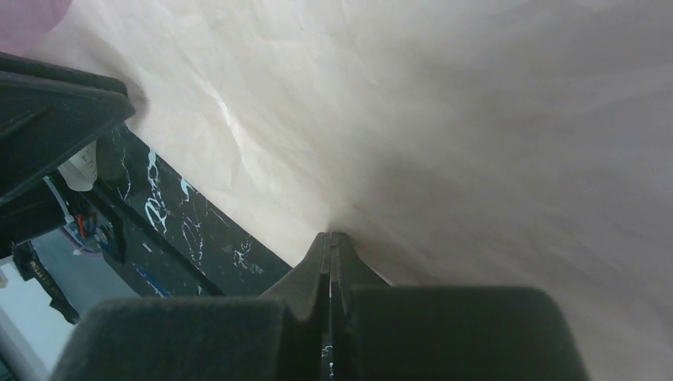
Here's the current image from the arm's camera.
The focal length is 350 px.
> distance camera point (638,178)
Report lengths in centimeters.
8.0 centimeters
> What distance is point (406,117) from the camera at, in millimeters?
110 millimeters
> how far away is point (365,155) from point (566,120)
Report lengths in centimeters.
6.2 centimeters
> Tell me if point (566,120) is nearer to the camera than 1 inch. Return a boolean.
false
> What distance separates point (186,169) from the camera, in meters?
0.201 meters
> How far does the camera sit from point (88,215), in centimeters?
34.8 centimeters
